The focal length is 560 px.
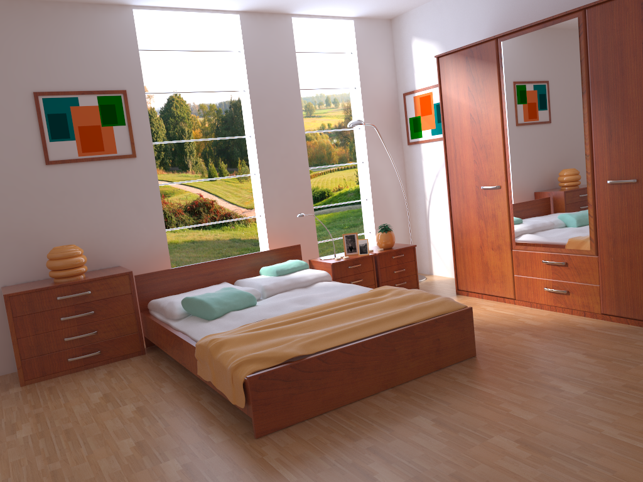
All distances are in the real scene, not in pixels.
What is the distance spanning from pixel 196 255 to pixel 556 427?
5.16m

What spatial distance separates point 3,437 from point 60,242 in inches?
63.1

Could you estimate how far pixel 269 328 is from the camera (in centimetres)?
313

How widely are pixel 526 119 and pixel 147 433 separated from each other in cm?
313

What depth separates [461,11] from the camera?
4.81 meters

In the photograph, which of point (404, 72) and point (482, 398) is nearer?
point (482, 398)

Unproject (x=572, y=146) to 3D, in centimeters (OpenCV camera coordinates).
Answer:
(164, -61, 362)

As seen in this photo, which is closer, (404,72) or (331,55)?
(404,72)

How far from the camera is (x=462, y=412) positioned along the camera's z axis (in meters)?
2.57

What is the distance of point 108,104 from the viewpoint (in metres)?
4.22

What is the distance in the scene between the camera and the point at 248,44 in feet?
15.7

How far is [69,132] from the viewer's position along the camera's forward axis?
4.09 meters

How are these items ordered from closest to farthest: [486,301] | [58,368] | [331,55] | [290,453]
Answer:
1. [290,453]
2. [58,368]
3. [486,301]
4. [331,55]

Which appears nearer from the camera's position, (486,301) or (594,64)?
(594,64)

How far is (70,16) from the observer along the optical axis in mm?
4064

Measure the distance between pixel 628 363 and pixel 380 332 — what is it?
1302mm

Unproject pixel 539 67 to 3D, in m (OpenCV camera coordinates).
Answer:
(1.46, -1.17, 3.74)

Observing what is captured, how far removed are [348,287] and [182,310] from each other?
1177 millimetres

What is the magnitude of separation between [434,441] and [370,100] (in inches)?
153

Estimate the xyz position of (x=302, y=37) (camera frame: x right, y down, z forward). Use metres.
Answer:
(-0.24, -2.59, 7.08)

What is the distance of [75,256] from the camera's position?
12.7 feet

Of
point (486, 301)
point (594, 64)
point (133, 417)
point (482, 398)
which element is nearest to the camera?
point (482, 398)

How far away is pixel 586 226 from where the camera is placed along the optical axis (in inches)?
143
